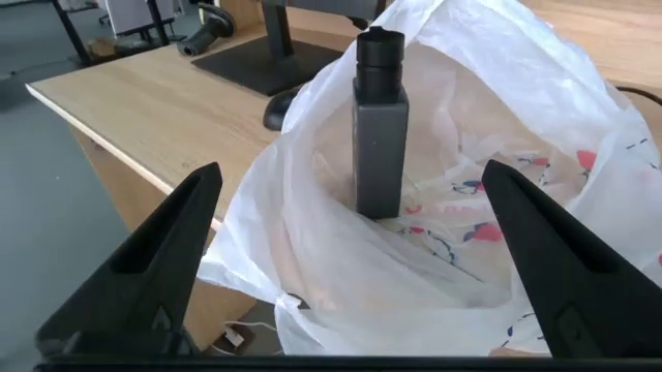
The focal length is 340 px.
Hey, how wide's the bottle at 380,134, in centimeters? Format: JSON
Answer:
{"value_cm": 3.6}
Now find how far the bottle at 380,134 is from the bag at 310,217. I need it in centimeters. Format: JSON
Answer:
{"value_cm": 7.3}
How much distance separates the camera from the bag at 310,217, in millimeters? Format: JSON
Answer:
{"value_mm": 226}
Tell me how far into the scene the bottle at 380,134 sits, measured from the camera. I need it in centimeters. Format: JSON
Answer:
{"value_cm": 23.0}
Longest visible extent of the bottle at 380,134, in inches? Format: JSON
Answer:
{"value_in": 5.6}
